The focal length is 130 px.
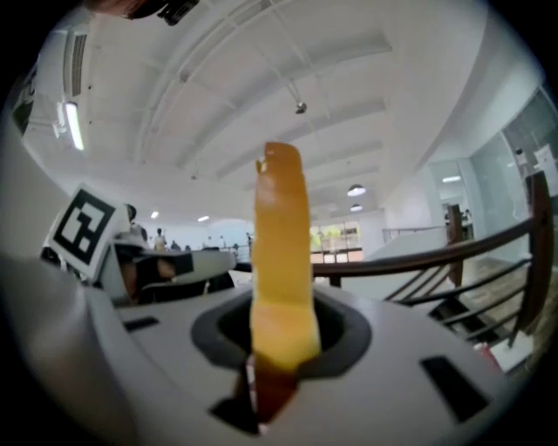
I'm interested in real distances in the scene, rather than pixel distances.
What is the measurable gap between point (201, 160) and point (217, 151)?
0.70 meters

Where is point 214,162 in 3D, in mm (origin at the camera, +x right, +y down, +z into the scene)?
(-2170, -1875, 3765)

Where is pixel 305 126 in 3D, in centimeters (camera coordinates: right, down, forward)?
(59.8, -232.7, 282.5)

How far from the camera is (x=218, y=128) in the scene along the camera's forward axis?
234.6cm

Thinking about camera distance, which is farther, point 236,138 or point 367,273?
point 236,138

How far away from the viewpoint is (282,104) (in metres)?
2.12

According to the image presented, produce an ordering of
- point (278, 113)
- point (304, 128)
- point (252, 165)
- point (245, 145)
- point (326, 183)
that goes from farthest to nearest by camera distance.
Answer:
point (326, 183), point (252, 165), point (245, 145), point (304, 128), point (278, 113)

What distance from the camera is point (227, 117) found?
218.6 centimetres

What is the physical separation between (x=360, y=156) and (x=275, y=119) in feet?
9.51

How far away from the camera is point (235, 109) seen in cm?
202.9

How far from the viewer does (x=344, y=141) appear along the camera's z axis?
3.19 meters

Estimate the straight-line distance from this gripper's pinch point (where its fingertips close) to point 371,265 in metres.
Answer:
0.58

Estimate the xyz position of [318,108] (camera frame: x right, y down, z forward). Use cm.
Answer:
(78.8, -237.8, 222.9)

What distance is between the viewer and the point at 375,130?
8.586 feet

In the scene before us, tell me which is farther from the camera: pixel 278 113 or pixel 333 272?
pixel 278 113

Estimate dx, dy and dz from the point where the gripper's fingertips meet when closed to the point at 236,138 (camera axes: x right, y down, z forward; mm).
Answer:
(-1134, -2163, 2835)

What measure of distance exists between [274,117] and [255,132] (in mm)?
651

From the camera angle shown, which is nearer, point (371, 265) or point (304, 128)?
point (371, 265)

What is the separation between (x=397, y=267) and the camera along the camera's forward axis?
44.3 centimetres

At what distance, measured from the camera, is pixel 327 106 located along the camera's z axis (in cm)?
216.4

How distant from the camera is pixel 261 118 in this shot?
2.46m

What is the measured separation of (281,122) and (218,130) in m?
1.42

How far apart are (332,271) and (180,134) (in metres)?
3.83

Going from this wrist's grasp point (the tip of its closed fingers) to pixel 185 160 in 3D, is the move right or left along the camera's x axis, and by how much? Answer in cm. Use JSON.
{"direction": "left", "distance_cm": 281.2}

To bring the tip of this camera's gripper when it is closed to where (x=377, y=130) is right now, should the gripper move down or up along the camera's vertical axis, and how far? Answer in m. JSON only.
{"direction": "up", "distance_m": 2.448}

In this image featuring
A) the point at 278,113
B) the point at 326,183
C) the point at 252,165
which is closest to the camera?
the point at 278,113

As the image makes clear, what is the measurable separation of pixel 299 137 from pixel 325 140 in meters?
0.82
